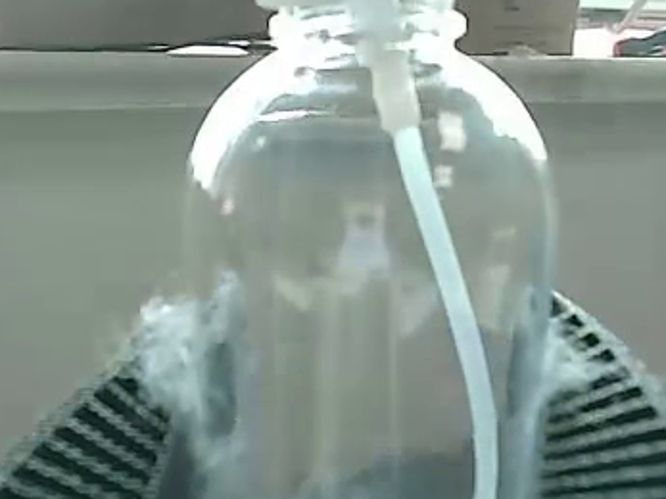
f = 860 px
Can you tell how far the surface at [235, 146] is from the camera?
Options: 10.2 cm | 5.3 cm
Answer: 10.2 cm
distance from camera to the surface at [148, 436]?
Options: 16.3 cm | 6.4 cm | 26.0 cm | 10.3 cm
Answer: 10.3 cm
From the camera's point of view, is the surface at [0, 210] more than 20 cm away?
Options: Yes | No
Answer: Yes
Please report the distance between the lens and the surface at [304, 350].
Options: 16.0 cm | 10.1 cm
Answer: 10.1 cm
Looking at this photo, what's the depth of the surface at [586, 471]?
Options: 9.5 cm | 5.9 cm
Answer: 9.5 cm
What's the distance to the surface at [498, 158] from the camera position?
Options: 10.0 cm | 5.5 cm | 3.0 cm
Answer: 10.0 cm
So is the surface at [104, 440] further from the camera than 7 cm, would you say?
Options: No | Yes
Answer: Yes
